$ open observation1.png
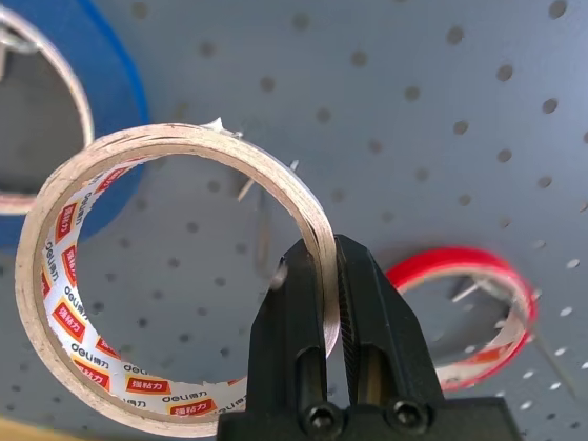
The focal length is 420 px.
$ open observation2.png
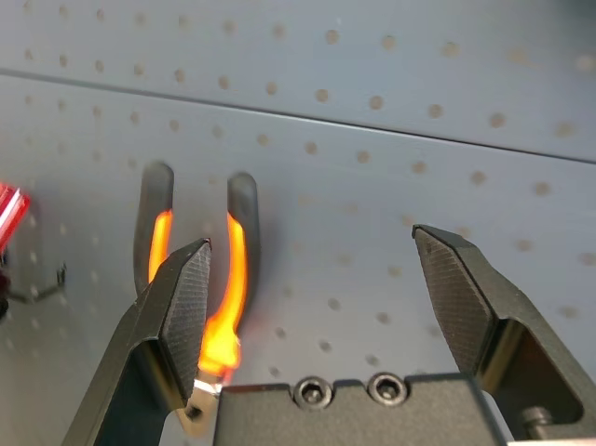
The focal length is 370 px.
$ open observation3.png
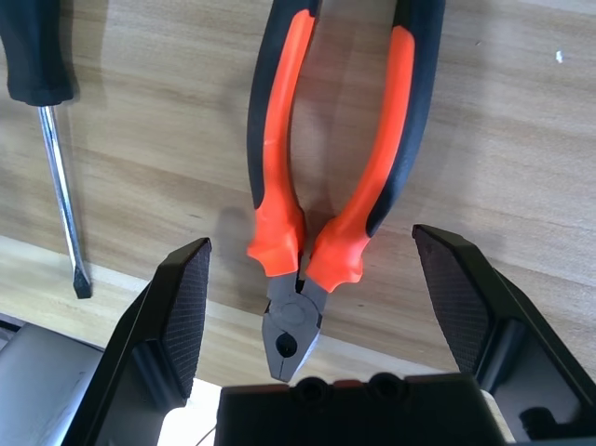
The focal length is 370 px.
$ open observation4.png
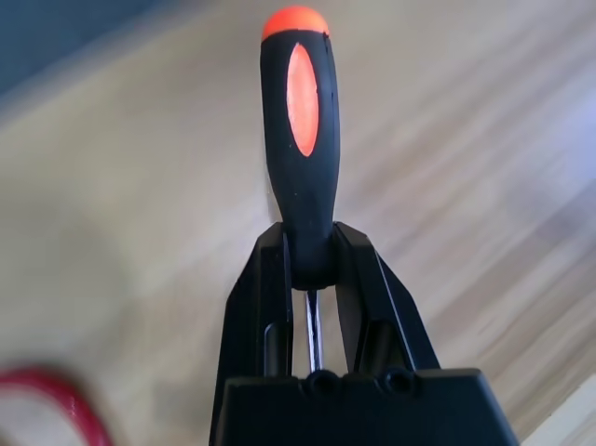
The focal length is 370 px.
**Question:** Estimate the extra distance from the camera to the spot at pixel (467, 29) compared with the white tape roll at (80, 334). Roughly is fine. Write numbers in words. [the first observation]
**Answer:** four centimetres

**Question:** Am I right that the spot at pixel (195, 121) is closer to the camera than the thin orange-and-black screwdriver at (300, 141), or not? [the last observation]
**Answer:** no

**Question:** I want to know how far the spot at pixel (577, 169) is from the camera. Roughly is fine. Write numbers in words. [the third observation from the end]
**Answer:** seventeen centimetres

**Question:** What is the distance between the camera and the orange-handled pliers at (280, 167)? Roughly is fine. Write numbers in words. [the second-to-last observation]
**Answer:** twelve centimetres

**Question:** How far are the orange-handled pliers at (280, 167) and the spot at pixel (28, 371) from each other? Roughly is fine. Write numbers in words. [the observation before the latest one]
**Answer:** twenty-six centimetres

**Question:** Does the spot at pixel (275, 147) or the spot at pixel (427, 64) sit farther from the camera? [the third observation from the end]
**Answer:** the spot at pixel (275, 147)

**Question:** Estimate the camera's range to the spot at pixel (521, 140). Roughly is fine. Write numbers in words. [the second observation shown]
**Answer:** seventeen centimetres

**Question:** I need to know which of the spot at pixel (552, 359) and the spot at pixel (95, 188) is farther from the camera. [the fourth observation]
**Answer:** the spot at pixel (95, 188)

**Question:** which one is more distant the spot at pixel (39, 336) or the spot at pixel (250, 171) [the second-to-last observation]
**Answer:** the spot at pixel (39, 336)

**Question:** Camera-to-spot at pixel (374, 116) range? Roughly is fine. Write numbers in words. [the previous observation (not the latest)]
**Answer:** thirteen centimetres

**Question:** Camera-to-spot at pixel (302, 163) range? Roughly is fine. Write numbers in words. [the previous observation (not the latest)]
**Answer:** fourteen centimetres

